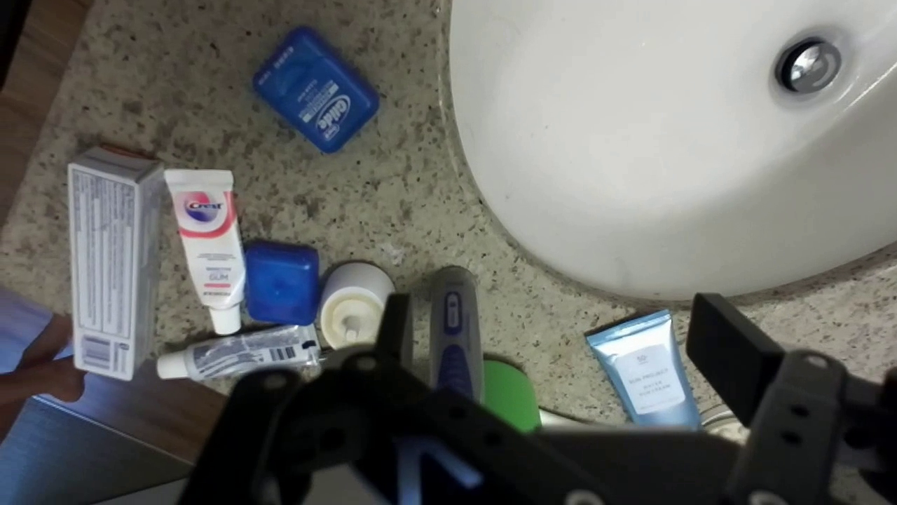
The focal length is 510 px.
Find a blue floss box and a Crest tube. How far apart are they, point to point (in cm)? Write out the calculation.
Blue floss box: at (317, 90), depth ≈ 24.9 cm
Crest tube: at (208, 245), depth ≈ 30.0 cm
Offset in the image plane ≈ 10.7 cm
Depth offset = 30.0 - 24.9 = 5.1 cm
Total distance = sqrt(offset in the image plane^2 + depth offset^2) = sqrt(10.7^2 + 5.1^2) = 11.9 cm
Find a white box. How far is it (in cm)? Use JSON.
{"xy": [108, 273], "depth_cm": 28.3}
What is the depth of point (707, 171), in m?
0.31
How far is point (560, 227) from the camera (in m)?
0.32
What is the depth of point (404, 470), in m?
0.10
